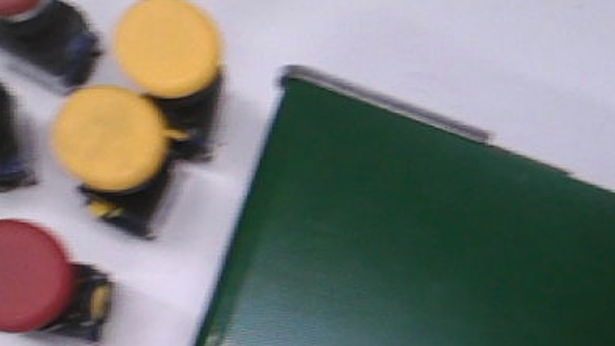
Where would you grab the red button at [11, 274], its left or right side, to pull it out toward the nearest side edge of the image? Answer: left
If the image is cropped to the columns between its right edge and the red button at [11, 274]'s center, is the yellow button at [168, 43]'s center inside the crop? Answer: yes
Someone facing the camera is told to glance toward the yellow button at [168, 43]. With 12 o'clock straight ahead, should they glance nearer 9 o'clock or 3 o'clock? Answer: 3 o'clock
